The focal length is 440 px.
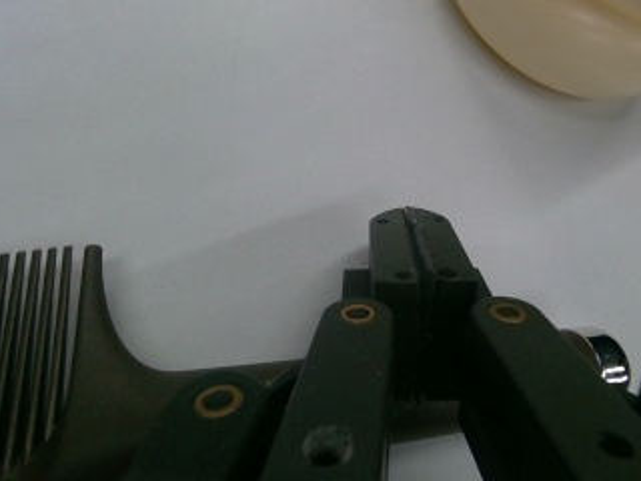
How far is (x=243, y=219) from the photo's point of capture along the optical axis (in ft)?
0.352

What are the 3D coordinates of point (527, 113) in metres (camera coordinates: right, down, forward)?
(0.070, -0.043, 0.141)

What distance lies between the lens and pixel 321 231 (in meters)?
0.111

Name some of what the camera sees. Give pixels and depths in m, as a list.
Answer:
- dark comb (105,369): 0.078 m

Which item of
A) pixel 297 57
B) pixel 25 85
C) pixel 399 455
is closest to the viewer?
pixel 399 455

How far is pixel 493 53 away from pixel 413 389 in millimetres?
122

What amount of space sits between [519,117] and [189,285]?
4.54 inches

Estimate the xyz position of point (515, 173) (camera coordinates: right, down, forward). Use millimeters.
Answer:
(61, -21, 131)

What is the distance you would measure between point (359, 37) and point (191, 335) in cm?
10.0

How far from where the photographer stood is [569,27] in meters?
0.119

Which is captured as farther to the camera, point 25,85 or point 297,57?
point 297,57

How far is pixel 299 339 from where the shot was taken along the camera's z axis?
0.332ft

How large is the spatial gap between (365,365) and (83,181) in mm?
79

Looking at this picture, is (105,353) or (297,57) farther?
(297,57)

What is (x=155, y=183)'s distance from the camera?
0.346ft

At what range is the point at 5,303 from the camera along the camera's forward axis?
0.301ft

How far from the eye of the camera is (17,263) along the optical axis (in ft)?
0.307

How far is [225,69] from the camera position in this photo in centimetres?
12.0
